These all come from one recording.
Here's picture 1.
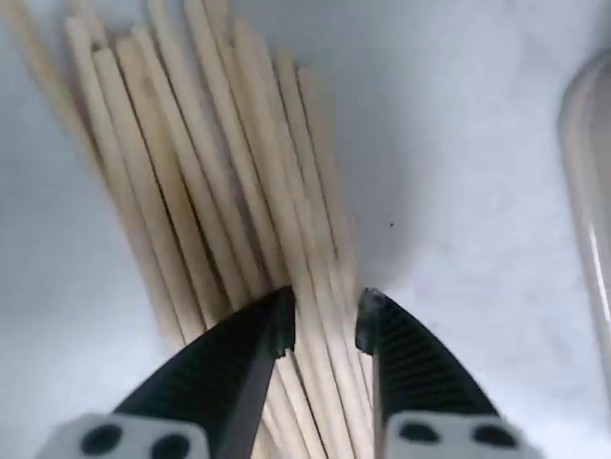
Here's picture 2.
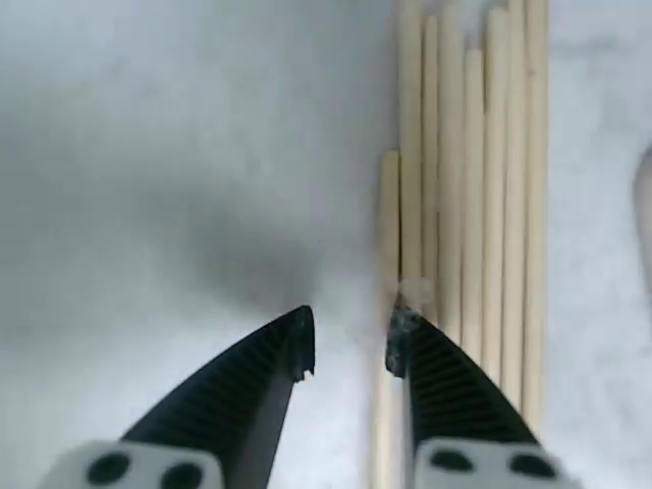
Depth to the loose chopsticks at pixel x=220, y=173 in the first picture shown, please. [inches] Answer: Approx. 5 inches
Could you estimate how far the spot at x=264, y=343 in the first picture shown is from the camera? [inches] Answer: Approx. 4 inches
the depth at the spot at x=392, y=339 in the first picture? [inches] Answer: Approx. 4 inches
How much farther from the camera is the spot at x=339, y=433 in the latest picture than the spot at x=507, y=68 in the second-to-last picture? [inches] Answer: 1 inch
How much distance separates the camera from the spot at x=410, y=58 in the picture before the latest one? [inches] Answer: Approx. 5 inches
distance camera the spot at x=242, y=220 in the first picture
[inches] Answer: Approx. 5 inches
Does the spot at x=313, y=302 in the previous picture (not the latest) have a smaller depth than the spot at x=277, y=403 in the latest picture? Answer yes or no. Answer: No
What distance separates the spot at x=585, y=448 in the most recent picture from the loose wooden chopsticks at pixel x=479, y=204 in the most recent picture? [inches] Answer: Approx. 4 inches
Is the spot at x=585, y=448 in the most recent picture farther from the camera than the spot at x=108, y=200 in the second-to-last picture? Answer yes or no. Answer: Yes
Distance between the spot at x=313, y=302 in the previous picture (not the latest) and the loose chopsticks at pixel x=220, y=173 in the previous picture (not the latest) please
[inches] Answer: Approx. 2 inches
